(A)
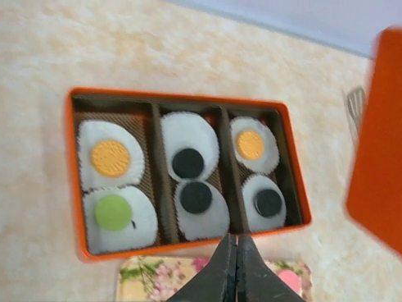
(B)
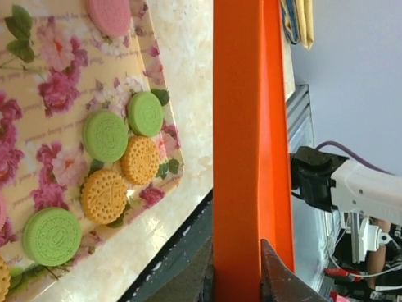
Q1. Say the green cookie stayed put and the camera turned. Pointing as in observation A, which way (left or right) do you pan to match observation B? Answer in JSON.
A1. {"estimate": "right"}

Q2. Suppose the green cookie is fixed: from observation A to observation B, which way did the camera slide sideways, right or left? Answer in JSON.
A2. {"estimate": "right"}

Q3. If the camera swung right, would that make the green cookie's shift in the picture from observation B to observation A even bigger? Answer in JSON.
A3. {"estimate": "no"}

